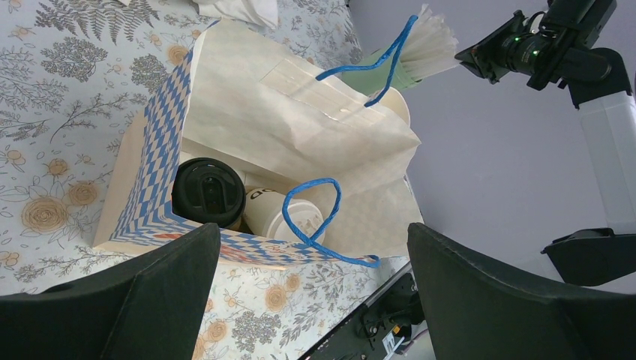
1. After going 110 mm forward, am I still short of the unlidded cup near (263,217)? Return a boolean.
true
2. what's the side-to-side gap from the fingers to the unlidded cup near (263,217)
70 mm to the left
